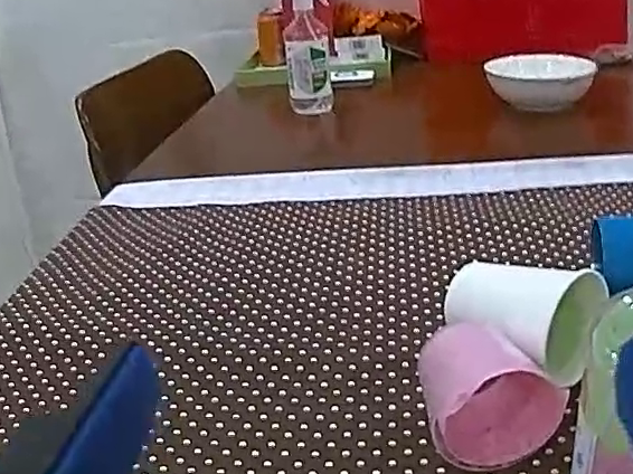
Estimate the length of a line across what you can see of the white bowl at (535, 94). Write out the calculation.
Physical size ≈ 15.1 cm
Opposite edges: (488, 82), (592, 82)
Size in the image = 592 - 488 = 104 px
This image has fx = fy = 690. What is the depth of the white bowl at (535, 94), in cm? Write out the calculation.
Depth = focal length · physical size / size in the image = 690 · 15.1 / 104 = 100.2 cm
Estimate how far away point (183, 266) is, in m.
0.584
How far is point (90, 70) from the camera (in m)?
1.551
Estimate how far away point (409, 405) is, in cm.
39.4
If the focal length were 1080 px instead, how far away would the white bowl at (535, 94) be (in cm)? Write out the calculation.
Depth = focal length · physical size / size in the image = 1080 · 15.1 / 104 = 156.8 cm
